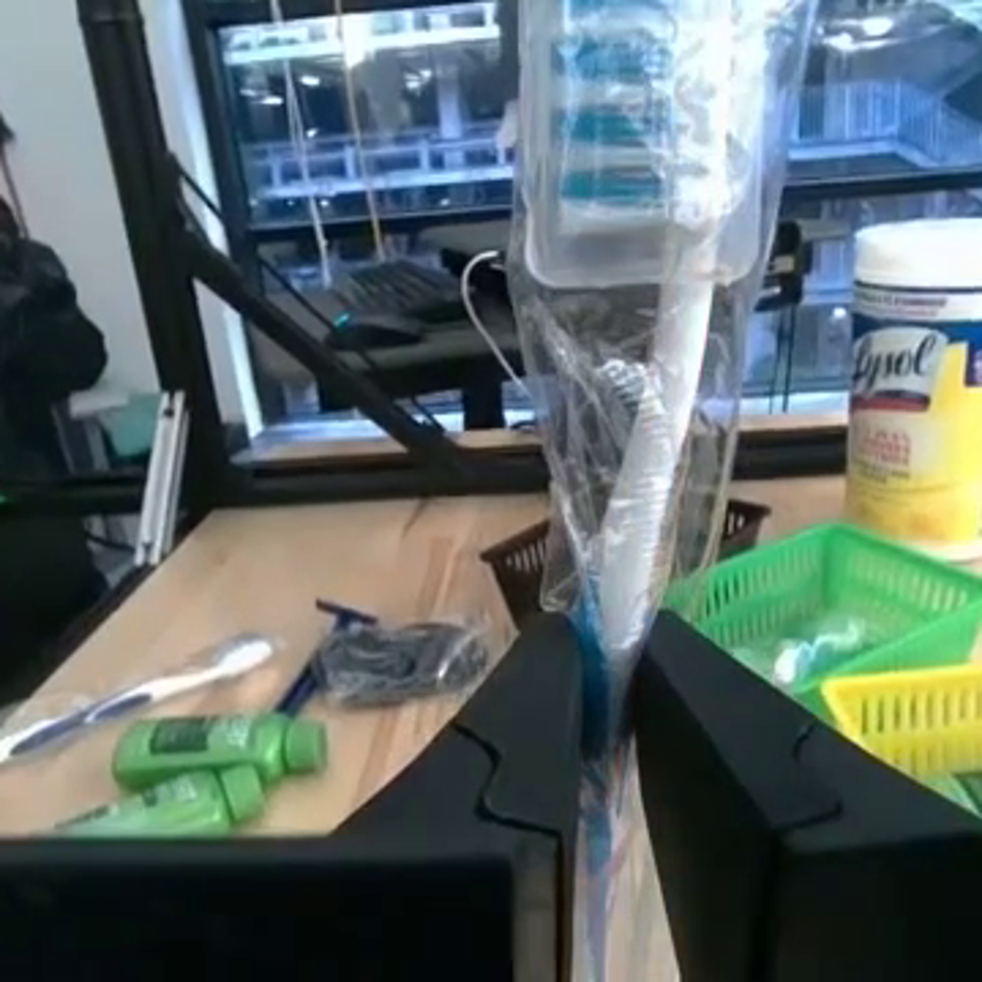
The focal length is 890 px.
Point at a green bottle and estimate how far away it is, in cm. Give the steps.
Position in the image: (175, 746)
Endpoints: (115, 755), (325, 747)
Span in pixels = sqrt((325 - 115)^2 + (755 - 747)^2) = 210 px
True span: about 10.1 cm
Depth = focal length * true span / span in pixels = 890 * 10.1 / 210 = 42.8 cm
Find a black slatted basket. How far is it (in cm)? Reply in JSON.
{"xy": [516, 557], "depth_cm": 55.4}
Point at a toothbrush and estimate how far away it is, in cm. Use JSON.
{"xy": [249, 650], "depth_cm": 53.6}
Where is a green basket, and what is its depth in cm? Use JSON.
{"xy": [830, 571], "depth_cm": 52.9}
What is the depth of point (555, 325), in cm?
9.9
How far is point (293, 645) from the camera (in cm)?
55.9
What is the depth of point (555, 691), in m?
0.080
